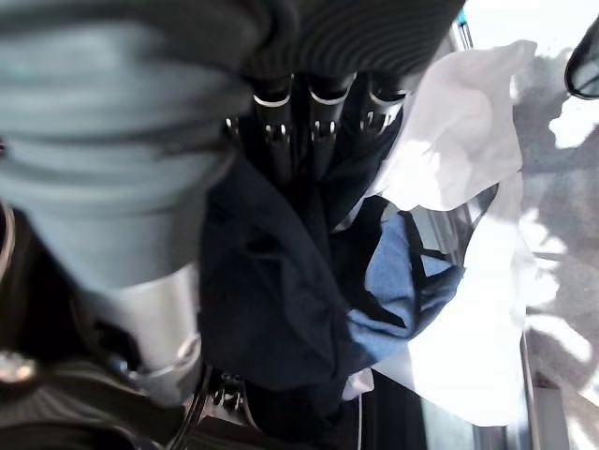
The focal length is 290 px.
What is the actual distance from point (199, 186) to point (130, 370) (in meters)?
0.063

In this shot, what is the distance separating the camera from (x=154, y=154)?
0.187ft

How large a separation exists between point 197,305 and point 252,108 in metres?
0.069

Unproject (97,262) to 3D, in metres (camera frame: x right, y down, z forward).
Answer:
(-0.043, 0.005, 0.068)

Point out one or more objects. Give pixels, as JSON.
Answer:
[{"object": "dark blue garment", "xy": [272, 301]}]

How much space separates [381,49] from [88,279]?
8.6 centimetres

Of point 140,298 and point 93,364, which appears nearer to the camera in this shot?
point 140,298

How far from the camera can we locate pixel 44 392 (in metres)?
0.139

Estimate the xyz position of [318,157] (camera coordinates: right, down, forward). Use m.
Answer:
(0.014, -0.034, 0.124)

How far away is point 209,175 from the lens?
6.7cm

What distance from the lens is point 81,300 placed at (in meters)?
0.077

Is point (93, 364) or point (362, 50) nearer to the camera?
point (362, 50)

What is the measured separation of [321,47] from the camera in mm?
63

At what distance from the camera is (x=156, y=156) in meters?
0.057

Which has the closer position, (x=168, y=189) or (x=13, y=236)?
(x=168, y=189)

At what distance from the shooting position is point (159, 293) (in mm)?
78

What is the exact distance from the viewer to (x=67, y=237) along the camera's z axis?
6.3 cm
